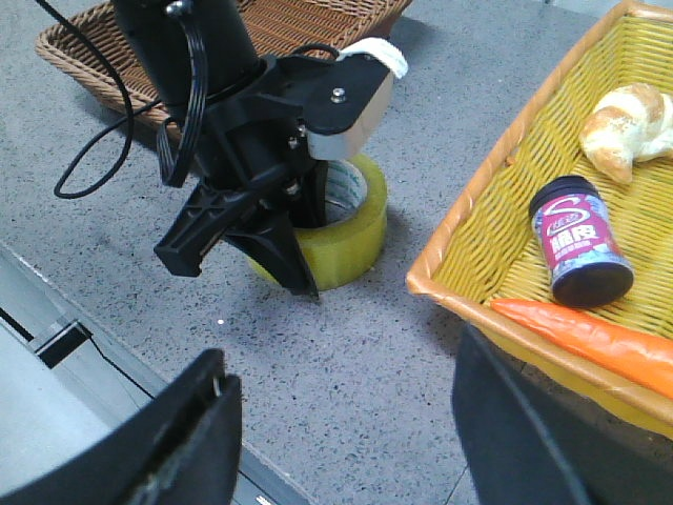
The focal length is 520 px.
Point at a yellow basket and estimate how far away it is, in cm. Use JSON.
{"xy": [482, 257], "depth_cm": 33.9}
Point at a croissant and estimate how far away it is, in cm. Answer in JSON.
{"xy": [627, 130], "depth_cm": 40.2}
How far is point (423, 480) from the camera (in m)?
0.282
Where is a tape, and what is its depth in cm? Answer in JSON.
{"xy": [342, 249], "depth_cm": 34.2}
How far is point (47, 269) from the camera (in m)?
0.385
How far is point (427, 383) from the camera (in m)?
0.320
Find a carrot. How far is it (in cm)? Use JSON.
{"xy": [636, 355], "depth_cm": 28.5}
